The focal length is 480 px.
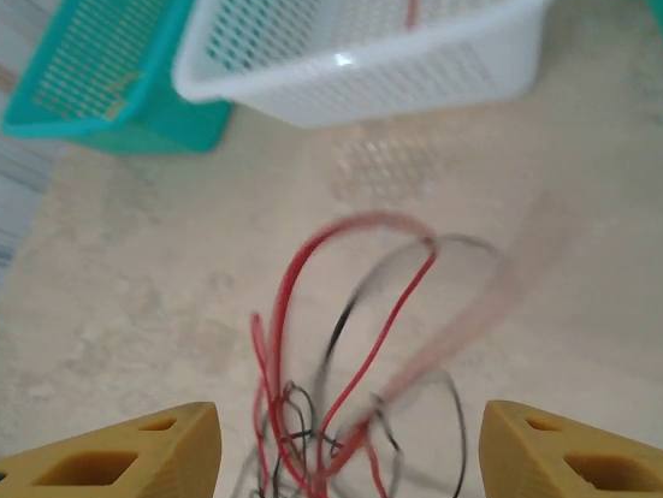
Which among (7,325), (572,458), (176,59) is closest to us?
(572,458)

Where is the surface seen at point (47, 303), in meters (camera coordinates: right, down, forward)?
(-0.317, 0.061, 0.536)

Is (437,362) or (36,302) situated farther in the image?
(36,302)

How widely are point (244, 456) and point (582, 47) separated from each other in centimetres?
34.7

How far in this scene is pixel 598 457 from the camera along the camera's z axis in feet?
0.228

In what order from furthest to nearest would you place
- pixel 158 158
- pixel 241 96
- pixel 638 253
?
pixel 158 158 → pixel 241 96 → pixel 638 253

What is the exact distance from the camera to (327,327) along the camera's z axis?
32.3cm

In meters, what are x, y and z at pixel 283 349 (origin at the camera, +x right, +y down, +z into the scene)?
(-0.034, 0.071, 0.337)

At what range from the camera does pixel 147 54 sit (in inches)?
23.85

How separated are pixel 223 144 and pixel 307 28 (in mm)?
133

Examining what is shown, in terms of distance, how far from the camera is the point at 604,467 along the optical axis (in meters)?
0.070

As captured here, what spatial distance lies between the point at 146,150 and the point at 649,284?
46.8 cm

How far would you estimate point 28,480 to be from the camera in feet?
0.210

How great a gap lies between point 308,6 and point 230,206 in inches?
7.55

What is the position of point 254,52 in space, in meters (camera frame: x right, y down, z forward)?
(-0.062, -0.158, 0.382)

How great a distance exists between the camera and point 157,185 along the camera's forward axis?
0.500 metres

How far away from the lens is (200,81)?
333 millimetres

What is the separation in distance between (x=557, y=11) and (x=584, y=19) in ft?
0.069

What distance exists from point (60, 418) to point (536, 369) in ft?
1.400

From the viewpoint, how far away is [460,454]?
24.9 cm

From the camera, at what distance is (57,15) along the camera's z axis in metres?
0.538

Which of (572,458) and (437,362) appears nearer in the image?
(572,458)

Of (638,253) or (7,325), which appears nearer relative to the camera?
(638,253)
